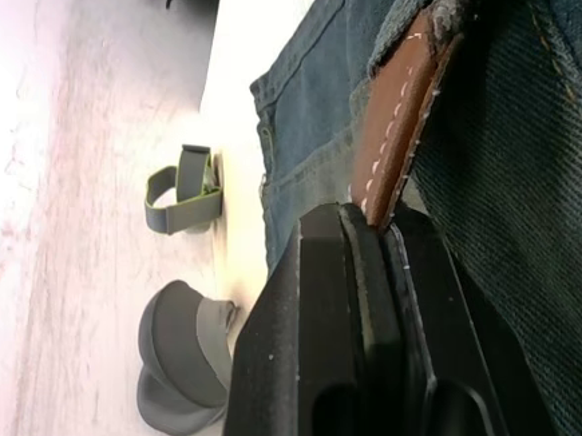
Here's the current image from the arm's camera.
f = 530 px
Point (38,360) has a depth from the camera of 613 millimeters.
Looking through the camera, point (24,12) is about 831 millimeters away.
In this image, the depth of point (117,181) is roughly 737 millimeters.
By my estimate, point (76,421) is 589 millimeters from the camera.
The estimated depth of point (567,301) from the camera is 85 millimeters.
